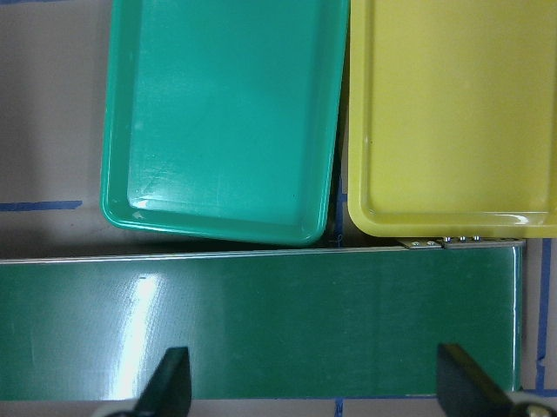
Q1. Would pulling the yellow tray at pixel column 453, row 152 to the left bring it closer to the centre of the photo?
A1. yes

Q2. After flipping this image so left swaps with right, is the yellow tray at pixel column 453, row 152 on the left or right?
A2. left

